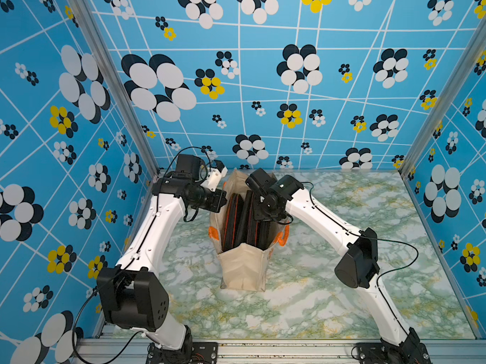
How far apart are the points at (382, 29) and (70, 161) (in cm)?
101.5
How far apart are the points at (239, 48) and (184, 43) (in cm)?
17.7
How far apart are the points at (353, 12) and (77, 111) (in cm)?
86.9
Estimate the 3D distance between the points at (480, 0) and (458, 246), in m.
0.768
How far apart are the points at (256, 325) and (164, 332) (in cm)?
33.4
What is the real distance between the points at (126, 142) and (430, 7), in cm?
112.6
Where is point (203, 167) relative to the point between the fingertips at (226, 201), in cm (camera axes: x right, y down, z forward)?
-3.9, -9.5, -15.1
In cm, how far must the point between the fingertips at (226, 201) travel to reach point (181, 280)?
32.8
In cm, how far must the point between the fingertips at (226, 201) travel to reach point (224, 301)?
33.0
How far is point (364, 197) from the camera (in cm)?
112.9
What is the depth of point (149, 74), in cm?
91.1
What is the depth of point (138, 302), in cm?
43.5
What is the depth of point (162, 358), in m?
0.690
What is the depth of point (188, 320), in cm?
81.7
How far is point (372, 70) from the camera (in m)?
0.910
